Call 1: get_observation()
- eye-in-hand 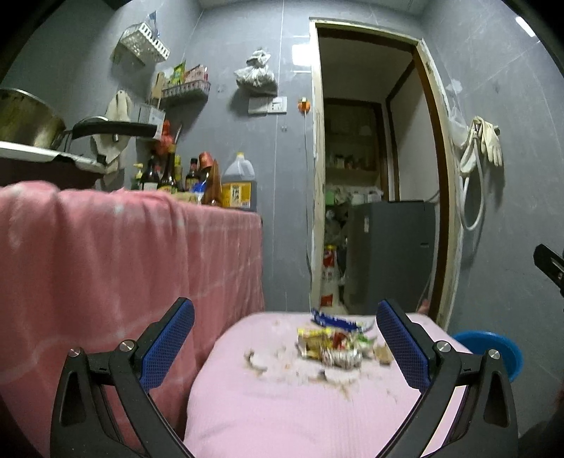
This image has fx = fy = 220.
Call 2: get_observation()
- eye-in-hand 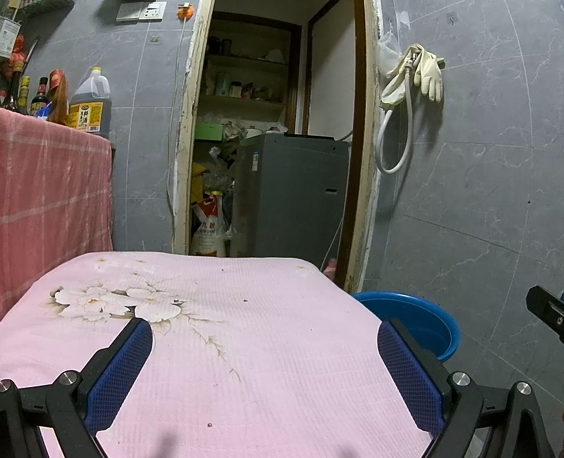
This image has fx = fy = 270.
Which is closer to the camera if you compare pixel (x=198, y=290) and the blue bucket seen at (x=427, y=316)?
Pixel (x=198, y=290)
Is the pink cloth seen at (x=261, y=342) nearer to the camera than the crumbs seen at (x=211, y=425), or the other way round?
The crumbs
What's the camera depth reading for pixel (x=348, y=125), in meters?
1.468 metres
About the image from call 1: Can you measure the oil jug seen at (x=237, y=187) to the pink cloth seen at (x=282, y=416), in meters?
0.741 metres
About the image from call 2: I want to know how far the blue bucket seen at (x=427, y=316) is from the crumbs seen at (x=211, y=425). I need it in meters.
0.543 metres
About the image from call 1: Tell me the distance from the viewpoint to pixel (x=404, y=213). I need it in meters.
1.192 metres
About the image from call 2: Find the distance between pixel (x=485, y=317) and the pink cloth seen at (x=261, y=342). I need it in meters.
0.767 metres
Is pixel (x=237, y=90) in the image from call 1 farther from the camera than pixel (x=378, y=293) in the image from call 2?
Yep
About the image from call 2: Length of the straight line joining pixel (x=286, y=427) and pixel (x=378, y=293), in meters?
0.504 metres
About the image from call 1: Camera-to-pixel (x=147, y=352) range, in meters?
0.061 metres
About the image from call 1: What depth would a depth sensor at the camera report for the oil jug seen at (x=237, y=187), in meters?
0.789 metres
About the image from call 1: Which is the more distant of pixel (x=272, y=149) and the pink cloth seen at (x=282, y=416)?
Pixel (x=272, y=149)
